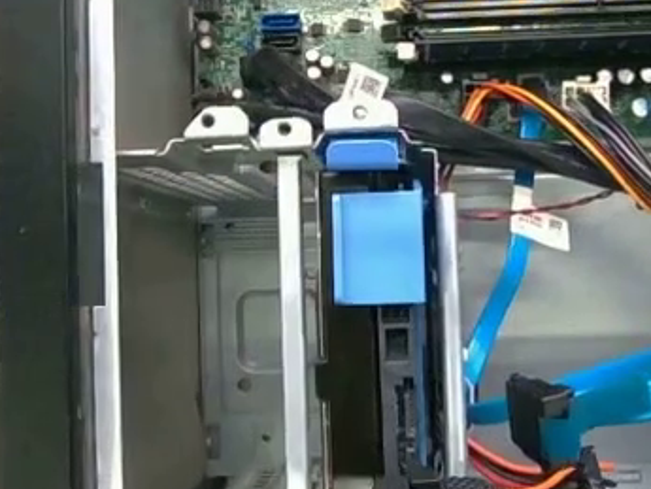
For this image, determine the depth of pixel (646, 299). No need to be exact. Around 32 cm
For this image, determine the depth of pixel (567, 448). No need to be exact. Around 19 cm
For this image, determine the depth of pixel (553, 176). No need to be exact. Around 27 cm
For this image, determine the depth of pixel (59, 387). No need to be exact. Around 16 cm
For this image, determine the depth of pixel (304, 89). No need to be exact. Around 26 cm
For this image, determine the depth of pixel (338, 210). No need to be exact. Around 17 cm
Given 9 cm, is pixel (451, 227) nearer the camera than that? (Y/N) N
